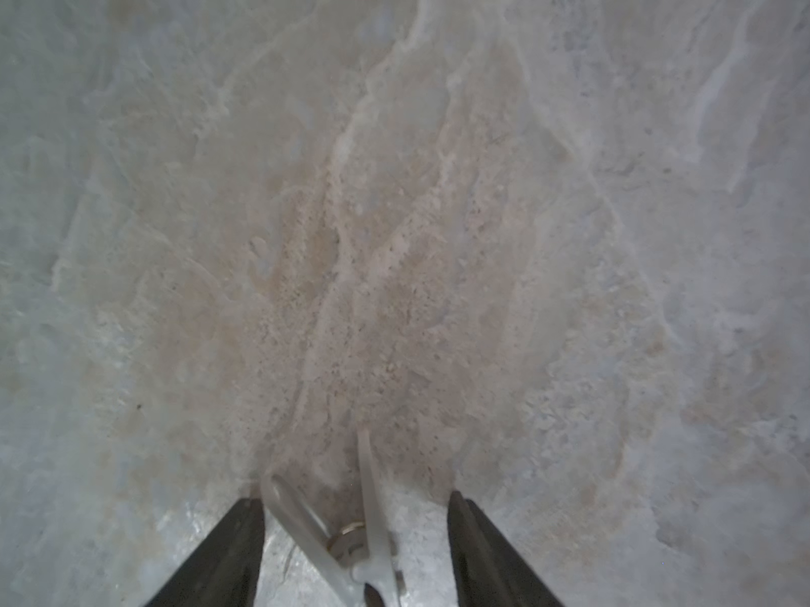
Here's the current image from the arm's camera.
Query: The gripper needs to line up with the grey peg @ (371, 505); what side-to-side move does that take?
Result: right: 0.3 centimeters
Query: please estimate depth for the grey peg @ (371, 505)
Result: 9.6 centimeters
